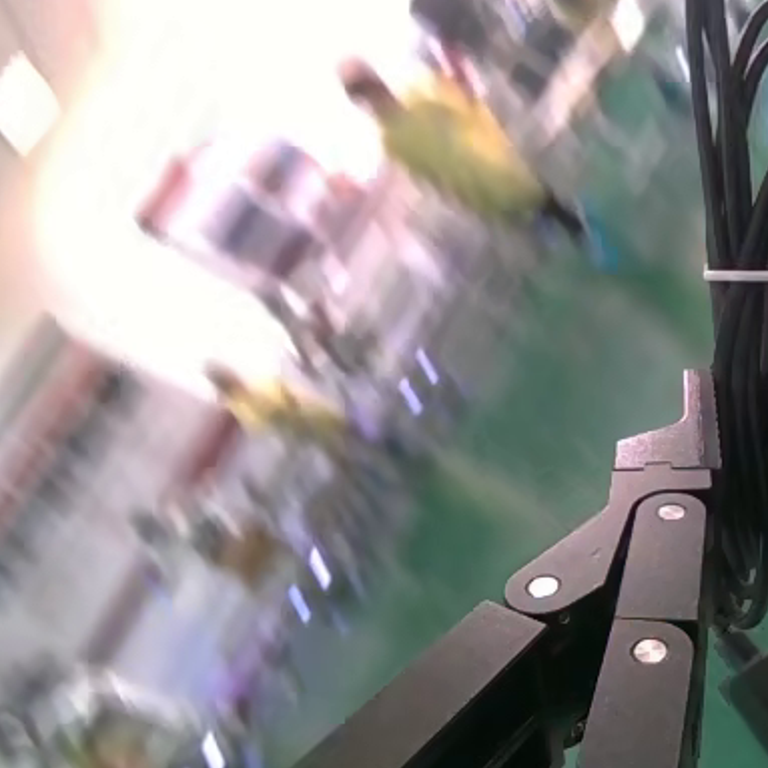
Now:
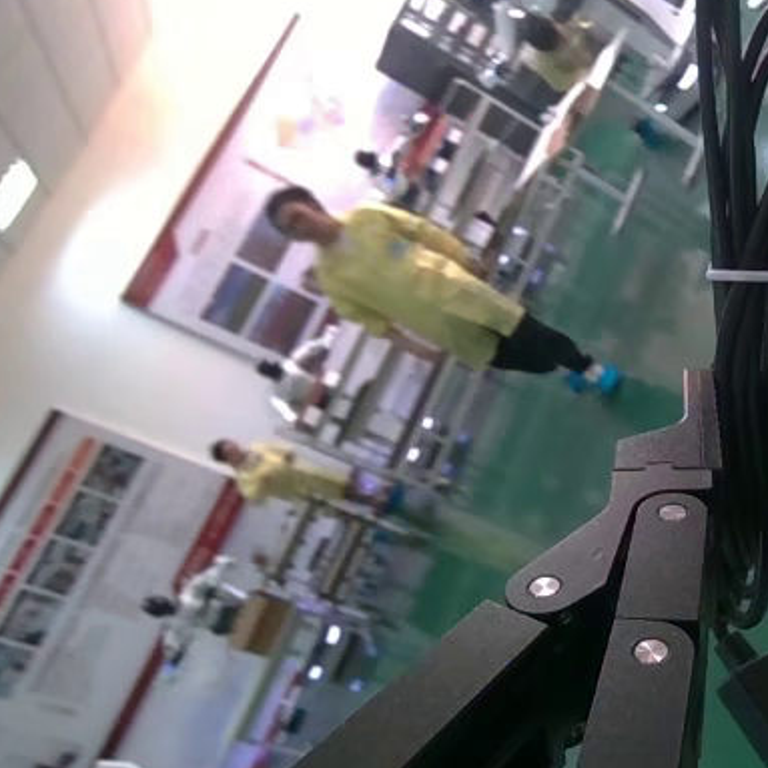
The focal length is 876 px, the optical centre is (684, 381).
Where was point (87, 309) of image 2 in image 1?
[94, 228]
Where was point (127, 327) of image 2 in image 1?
[133, 250]
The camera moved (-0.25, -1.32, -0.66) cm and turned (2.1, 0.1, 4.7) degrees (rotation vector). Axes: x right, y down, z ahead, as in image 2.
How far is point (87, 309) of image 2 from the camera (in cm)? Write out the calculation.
In image 1: (94, 228)
Lens distortion: small
Corrected for the turn = (94, 228) rotated by (-2.1, -0.1, -4.7) degrees = (85, 309)
Shift in x = 85 - 87 = -2 px, too small to triangulate
Depth ≈ 522.9 cm
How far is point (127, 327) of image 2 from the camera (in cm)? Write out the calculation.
In image 1: (133, 250)
Lens distortion: small
Corrected for the turn = (133, 250) rotated by (-2.1, -0.1, -4.7) degrees = (125, 328)
Shift in x = 125 - 127 = -2 px, too small to triangulate
Depth ≈ 528.7 cm
